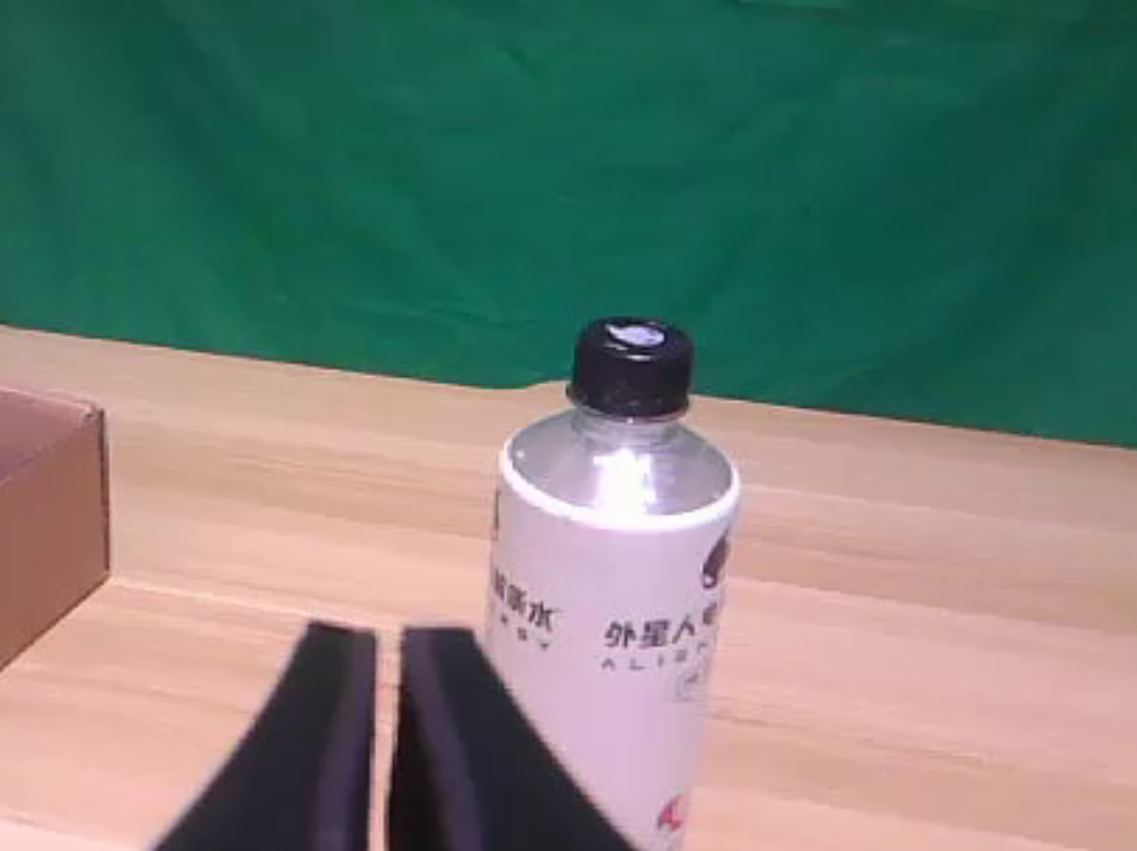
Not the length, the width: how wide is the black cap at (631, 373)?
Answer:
2.9 cm
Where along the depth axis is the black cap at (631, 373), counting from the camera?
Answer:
34.6 cm
